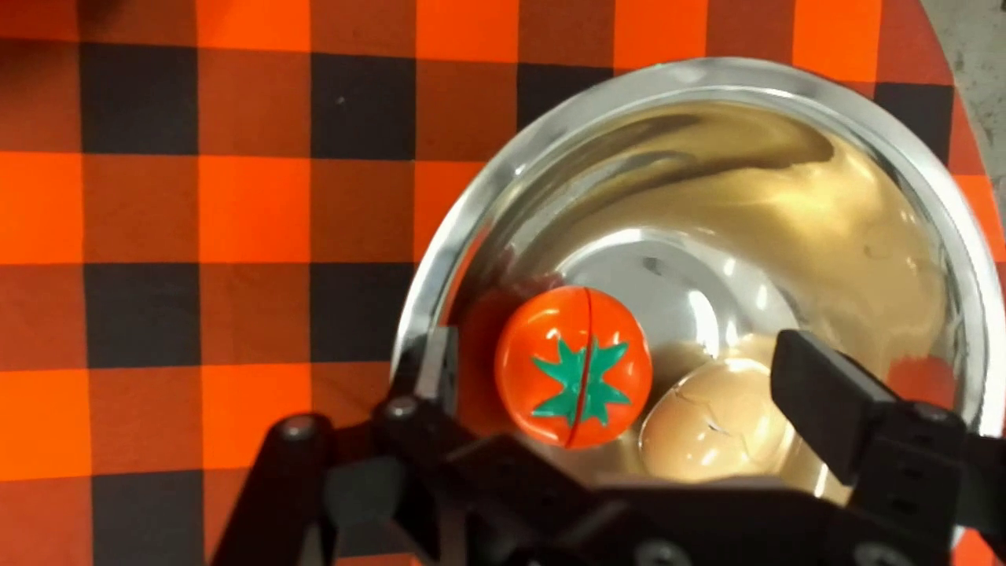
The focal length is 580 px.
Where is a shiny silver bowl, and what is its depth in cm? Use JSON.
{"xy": [692, 79], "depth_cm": 16.8}
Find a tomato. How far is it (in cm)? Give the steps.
Location: (550, 377)
Opposite edges: (552, 289), (591, 446)
Size in pixels = √((591 - 552)² + (446 - 289)²) = 162 px
True size ≈ 5.9 cm
Distance from the camera = focal length · true size / size in pixels = 580 · 5.9 / 162 = 21.1 cm
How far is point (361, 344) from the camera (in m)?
0.232
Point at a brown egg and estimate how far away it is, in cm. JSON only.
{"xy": [711, 424], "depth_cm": 21.8}
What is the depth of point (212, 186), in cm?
22.0
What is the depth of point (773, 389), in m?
0.159
